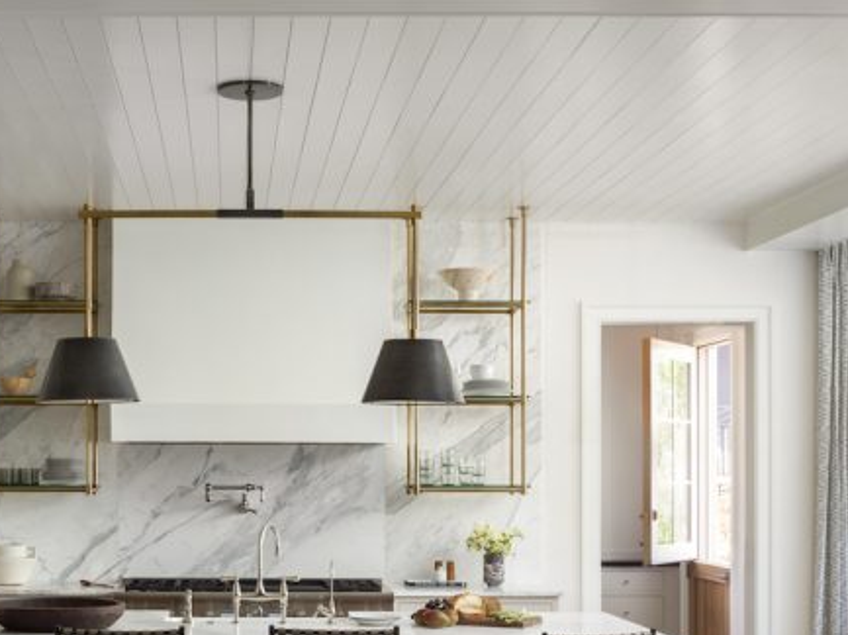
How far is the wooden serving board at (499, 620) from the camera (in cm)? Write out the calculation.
Edges: (457, 617), (541, 620)
True span ~ 32.3 cm
Span in pixels = sqrt((541 - 457)**2 + (620 - 617)**2) = 84 px
Focal length ~ 1290 px
Depth = focal length * true span / span in pixels = 1290 * 32.3 / 84 = 496.0 cm
